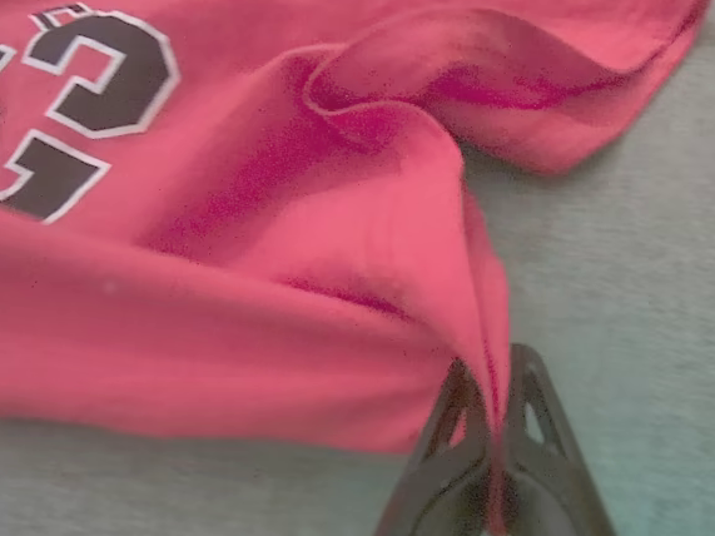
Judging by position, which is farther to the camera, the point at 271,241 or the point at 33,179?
the point at 33,179

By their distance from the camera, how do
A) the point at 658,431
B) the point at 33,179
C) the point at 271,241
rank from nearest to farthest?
1. the point at 658,431
2. the point at 271,241
3. the point at 33,179

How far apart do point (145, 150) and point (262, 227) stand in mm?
56

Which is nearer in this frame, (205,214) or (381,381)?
(381,381)

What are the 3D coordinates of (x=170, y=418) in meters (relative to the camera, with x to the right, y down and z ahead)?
(-0.042, 0.035, 0.152)

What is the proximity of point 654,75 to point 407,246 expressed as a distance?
12.7 centimetres

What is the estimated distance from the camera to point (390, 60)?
0.182 metres

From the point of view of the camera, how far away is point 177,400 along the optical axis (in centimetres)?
15.3

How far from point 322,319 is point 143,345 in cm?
4.8

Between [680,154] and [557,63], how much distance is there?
1.89 inches

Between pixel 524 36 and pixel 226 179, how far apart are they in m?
0.097

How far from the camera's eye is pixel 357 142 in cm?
18.6

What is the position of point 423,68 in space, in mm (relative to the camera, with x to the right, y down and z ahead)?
(19, -57, 181)

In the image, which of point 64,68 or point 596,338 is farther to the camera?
point 64,68

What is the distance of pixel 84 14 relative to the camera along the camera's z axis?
9.80 inches

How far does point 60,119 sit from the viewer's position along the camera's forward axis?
0.225 meters

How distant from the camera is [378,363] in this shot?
0.471 ft

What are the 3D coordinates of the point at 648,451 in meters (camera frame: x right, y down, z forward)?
(0.065, 0.042, 0.128)

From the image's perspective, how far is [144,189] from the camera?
191 mm

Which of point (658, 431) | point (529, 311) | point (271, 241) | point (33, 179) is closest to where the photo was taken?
point (658, 431)

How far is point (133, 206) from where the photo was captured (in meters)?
0.188

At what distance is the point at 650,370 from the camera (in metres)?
0.139

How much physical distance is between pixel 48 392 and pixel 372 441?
0.263 feet
